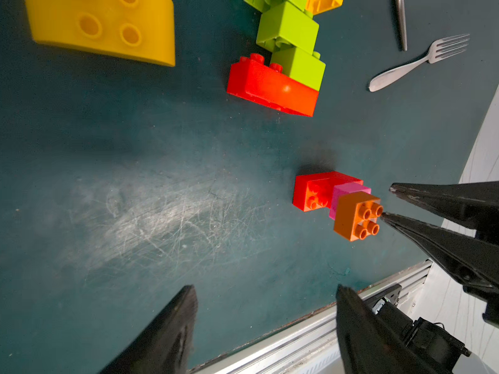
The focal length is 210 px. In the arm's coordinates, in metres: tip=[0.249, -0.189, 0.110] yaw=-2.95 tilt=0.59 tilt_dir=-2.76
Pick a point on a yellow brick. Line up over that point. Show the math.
Yellow brick: pixel (126, 29)
Spot straight below the gripper: (200, 207)
Gap right in the image ~ -0.030 m
Gap up in the image ~ 0.110 m
Image right, in the arm's axes = (cos(yaw), sin(yaw)) = (cos(-2.95), sin(-2.95)) = (-0.982, -0.190)
Image up, in the arm's axes = (-sin(yaw), cos(yaw)) = (0.190, -0.982)
Move = gap right * image right + gap up * image up = -0.030 * (-0.982, -0.190) + 0.110 * (0.190, -0.982) = (0.050, -0.102) m
Goal = tip + move = (0.249, -0.189) + (0.050, -0.102) = (0.299, -0.291) m
Distance to move = sqrt(0.050**2 + (-0.102)**2) = 0.114 m
Lined up before the move (within 0.02 m)? 0.114 >= 0.02, so no
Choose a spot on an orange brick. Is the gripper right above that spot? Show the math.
Orange brick: pixel (359, 209)
Spot straight below the gripper: (200, 207)
Gap right in the image ~ 0.107 m
Gap up in the image ~ 0.000 m
Image right, in the arm's axes = (cos(yaw), sin(yaw)) = (cos(-2.95), sin(-2.95)) = (-0.982, -0.190)
Image up, in the arm's axes = (-sin(yaw), cos(yaw)) = (0.190, -0.982)
Move = gap right * image right + gap up * image up = 0.107 * (-0.982, -0.190) + 0.000 * (0.190, -0.982) = (-0.105, -0.020) m
Goal = tip + move = (0.249, -0.189) + (-0.105, -0.020) = (0.144, -0.209) m
Distance to move = sqrt((-0.105)**2 + (-0.020)**2) = 0.107 m
Lined up (within 0.02 m)? 0.107 >= 0.02, so no
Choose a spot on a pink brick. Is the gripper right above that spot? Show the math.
Pink brick: pixel (351, 187)
Spot straight below the gripper: (200, 207)
Gap right in the image ~ 0.133 m
Gap up in the image ~ 0.002 m
Image right, in the arm's axes = (cos(yaw), sin(yaw)) = (cos(-2.95), sin(-2.95)) = (-0.982, -0.190)
Image up, in the arm's axes = (-sin(yaw), cos(yaw)) = (0.190, -0.982)
Move = gap right * image right + gap up * image up = 0.133 * (-0.982, -0.190) + 0.002 * (0.190, -0.982) = (-0.130, -0.027) m
Goal = tip + move = (0.249, -0.189) + (-0.130, -0.027) = (0.119, -0.216) m
Distance to move = sqrt((-0.130)**2 + (-0.027)**2) = 0.133 m
Lined up (within 0.02 m)? 0.133 >= 0.02, so no
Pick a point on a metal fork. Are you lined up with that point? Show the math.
Metal fork: pixel (447, 47)
Spot straight below the gripper: (200, 207)
Gap right in the image ~ 0.387 m
Gap up in the image ~ 0.144 m
Image right, in the arm's axes = (cos(yaw), sin(yaw)) = (cos(-2.95), sin(-2.95)) = (-0.982, -0.190)
Image up, in the arm's axes = (-sin(yaw), cos(yaw)) = (0.190, -0.982)
Move = gap right * image right + gap up * image up = 0.387 * (-0.982, -0.190) + 0.144 * (0.190, -0.982) = (-0.353, -0.215) m
Goal = tip + move = (0.249, -0.189) + (-0.353, -0.215) = (-0.104, -0.404) m
Distance to move = sqrt((-0.353)**2 + (-0.215)**2) = 0.413 m
Lined up (within 0.02 m)? 0.413 >= 0.02, so no
